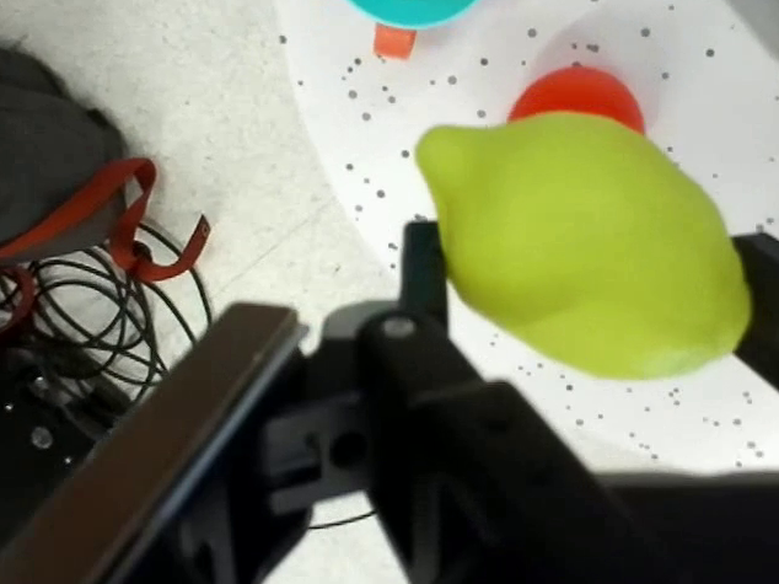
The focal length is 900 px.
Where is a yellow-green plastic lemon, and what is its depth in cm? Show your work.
Position in the image: (586, 242)
Edge pixels: (551, 113), (624, 378)
Span in pixels = √((624 − 551)² + (378 − 113)²) = 275 px
Physical span ≈ 4.7 cm
Depth = focal length × physical span ÷ span in pixels = 900 × 4.7 ÷ 275 = 15.4 cm
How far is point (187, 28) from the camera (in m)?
0.906
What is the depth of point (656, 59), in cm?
30.9
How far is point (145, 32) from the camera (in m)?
0.912
